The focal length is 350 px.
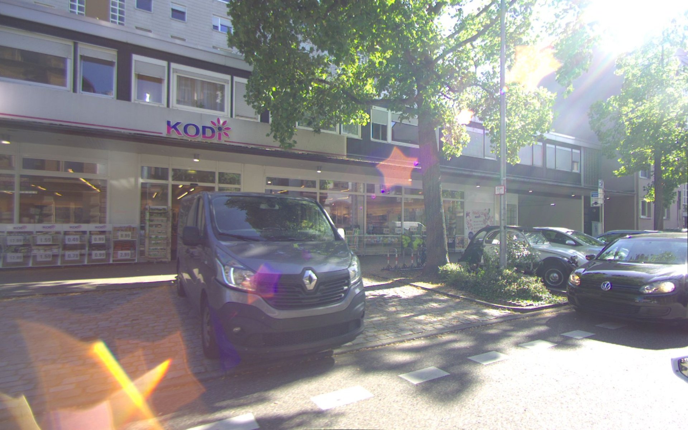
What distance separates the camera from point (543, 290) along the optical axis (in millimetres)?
7429

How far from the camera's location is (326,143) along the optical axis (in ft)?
41.3

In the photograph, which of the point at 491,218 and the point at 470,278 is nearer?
the point at 470,278

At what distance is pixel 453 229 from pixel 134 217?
14.9m

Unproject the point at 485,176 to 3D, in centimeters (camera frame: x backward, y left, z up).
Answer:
(-1698, -666, 188)

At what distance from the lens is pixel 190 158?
1219cm

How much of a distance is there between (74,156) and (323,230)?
32.2ft

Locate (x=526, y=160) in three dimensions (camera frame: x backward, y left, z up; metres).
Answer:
(-22.10, -11.30, 3.43)

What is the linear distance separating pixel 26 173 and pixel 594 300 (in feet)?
51.7

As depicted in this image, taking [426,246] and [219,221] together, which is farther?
[426,246]

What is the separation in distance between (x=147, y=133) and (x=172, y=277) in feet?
13.6

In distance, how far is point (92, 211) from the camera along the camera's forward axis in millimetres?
10860

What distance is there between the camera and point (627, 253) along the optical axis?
682 cm

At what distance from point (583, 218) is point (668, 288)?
25.2m

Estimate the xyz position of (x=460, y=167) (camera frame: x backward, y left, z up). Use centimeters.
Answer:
(-1898, -613, 256)

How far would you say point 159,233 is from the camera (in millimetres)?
11140

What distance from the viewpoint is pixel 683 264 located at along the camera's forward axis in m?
5.50

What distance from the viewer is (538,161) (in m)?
22.8

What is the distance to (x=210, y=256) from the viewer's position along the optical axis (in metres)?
3.71

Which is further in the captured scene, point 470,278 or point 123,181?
point 123,181

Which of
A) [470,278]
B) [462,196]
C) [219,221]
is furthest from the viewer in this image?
[462,196]

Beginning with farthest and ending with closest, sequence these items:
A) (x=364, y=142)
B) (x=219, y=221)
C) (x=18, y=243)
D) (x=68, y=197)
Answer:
(x=68, y=197)
(x=364, y=142)
(x=18, y=243)
(x=219, y=221)

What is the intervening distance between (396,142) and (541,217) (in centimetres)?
1692
